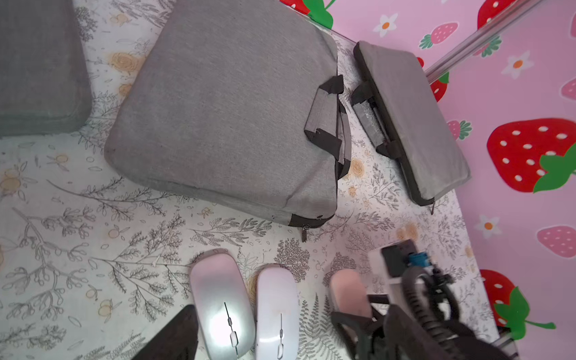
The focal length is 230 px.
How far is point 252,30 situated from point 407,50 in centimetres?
53.9

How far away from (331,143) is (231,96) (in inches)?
6.61

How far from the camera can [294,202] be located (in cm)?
31.8

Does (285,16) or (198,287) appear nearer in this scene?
(198,287)

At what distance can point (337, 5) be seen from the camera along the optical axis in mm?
545

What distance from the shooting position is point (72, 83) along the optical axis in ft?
0.788

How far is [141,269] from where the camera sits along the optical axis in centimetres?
24.4

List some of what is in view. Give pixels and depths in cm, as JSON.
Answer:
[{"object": "pink mouse", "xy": [350, 292], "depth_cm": 32.0}]

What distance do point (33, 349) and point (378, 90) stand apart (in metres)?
0.612

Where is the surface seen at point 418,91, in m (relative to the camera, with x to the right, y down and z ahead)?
(0.358, -0.227, 0.612)

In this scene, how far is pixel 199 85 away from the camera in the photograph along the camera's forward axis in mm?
301

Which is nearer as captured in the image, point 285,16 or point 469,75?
point 285,16

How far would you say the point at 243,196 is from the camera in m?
0.292

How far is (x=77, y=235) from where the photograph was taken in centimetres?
23.0

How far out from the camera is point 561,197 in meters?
0.485

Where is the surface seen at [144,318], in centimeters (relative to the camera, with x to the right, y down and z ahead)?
(-14.5, 13.2, 23.3)

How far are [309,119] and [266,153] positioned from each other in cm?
10.3

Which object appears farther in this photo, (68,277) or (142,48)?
(142,48)
